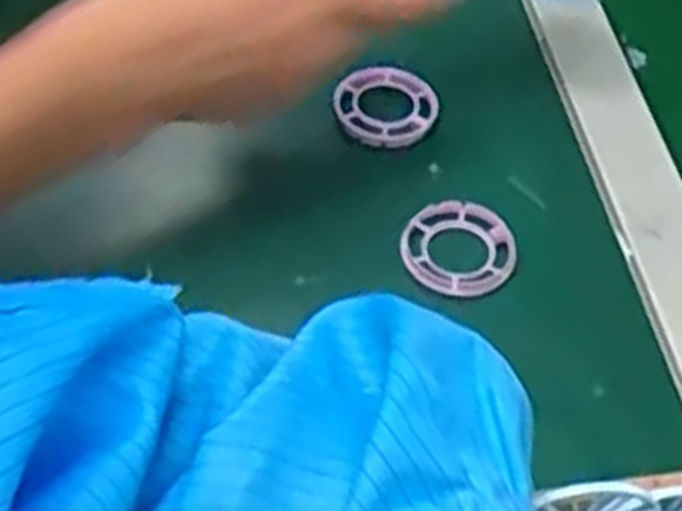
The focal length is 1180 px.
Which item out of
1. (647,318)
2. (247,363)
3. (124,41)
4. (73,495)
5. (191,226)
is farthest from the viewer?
(191,226)

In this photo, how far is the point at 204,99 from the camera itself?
513 mm

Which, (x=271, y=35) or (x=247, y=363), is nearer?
(x=247, y=363)

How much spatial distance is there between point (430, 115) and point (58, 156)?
0.197 metres

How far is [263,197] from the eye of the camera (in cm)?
60.5

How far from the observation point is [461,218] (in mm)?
556

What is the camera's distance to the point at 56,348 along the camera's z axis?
26.3cm

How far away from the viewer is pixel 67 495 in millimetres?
273

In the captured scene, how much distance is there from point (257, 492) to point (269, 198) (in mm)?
338

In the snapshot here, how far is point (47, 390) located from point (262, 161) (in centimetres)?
36.4

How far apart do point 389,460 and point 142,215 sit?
34.7 centimetres

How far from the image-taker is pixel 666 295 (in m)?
0.538

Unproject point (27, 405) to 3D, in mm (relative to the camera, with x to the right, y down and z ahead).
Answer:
(-65, 31, 250)

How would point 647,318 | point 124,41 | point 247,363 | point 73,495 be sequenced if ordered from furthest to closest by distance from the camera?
1. point 647,318
2. point 124,41
3. point 247,363
4. point 73,495

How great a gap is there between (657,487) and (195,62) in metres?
0.250

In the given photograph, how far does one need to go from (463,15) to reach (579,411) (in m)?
0.247

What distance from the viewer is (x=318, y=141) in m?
0.605

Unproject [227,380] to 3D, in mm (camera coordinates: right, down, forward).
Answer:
(-29, 32, 309)

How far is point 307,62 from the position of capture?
20.70 inches

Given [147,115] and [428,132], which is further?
[428,132]

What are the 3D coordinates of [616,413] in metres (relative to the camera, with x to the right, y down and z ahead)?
(0.116, 0.066, 0.491)

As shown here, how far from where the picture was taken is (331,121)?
604 mm

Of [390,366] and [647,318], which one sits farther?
[647,318]
